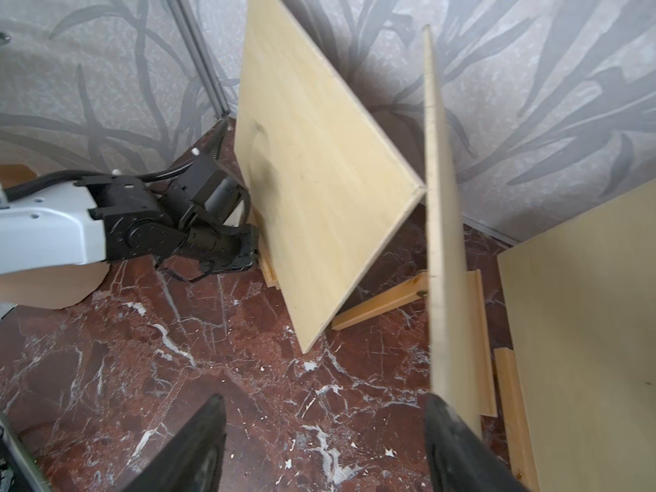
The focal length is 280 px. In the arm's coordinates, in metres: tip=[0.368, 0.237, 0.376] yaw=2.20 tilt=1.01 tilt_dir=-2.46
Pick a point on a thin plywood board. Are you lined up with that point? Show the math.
Thin plywood board: pixel (335, 187)
Where the gripper would land if lowered vertically: (345, 423)
Gap right in the picture ~ 0.001 m
Gap up in the picture ~ 0.187 m
Picture right, in the arm's axes = (cos(yaw), sin(yaw)) = (cos(2.20), sin(2.20)) = (-0.589, 0.808)
Picture up, in the arm's axes = (-sin(yaw), cos(yaw)) = (-0.808, -0.589)
Move = gap right * picture right + gap up * picture up = 0.001 * (-0.589, 0.808) + 0.187 * (-0.808, -0.589) = (-0.152, -0.109) m
New position = tip + move = (0.368, 0.237) + (-0.152, -0.109) = (0.216, 0.128) m
Distance to move = sqrt((-0.152)**2 + (-0.109)**2) = 0.187 m
Lined up (within 0.02 m)? 0.187 >= 0.02, so no
